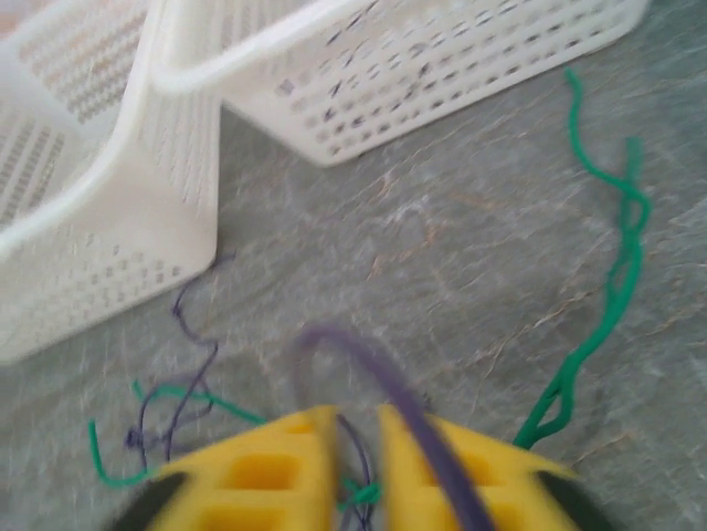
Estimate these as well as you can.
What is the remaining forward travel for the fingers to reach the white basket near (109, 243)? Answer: The white basket near (109, 243): 12.3cm.
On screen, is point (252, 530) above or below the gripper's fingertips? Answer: Point (252, 530) appears below the gripper's fingertips in the 2D image.
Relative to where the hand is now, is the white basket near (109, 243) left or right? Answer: Left, judging by the image.
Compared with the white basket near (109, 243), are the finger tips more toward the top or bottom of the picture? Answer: The finger tips are nearer the bottom of the picture than the white basket near (109, 243).
